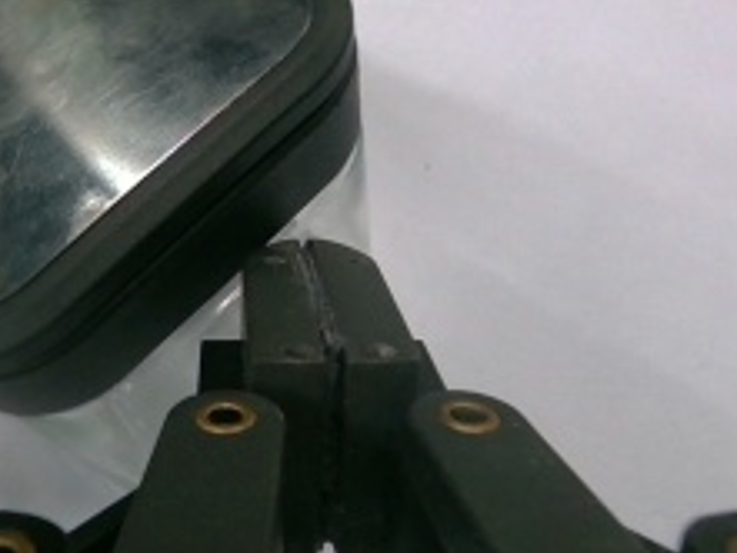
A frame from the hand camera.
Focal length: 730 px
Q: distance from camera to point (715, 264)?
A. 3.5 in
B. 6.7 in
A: B.
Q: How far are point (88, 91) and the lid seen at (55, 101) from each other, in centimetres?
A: 0.5 cm
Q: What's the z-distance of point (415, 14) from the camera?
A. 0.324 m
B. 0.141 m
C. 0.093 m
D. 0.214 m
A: D.
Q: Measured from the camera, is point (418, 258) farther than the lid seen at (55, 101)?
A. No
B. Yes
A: B.
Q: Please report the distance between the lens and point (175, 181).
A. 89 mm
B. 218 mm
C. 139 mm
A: A.
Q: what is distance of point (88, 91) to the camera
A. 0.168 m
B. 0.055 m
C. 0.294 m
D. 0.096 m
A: D.
